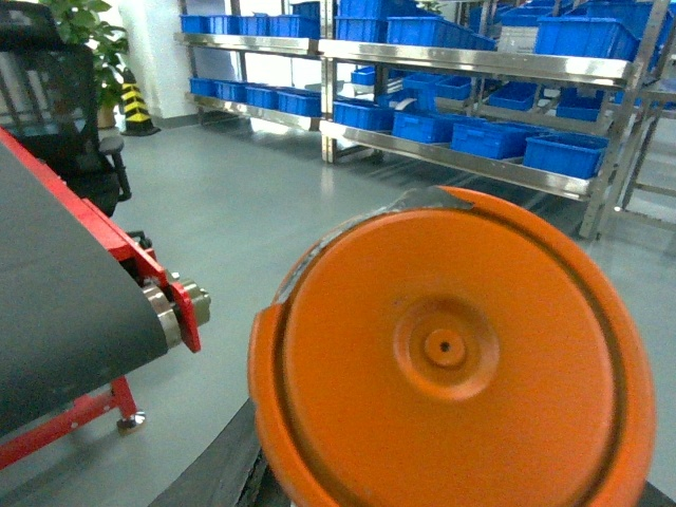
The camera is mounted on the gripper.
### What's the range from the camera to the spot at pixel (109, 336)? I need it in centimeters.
46.0

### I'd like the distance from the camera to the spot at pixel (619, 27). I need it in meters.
1.864

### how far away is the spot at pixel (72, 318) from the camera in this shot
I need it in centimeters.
45.8

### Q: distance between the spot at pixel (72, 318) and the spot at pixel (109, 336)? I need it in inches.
1.7

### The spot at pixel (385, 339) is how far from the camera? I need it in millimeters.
77

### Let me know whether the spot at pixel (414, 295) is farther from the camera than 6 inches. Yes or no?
No.

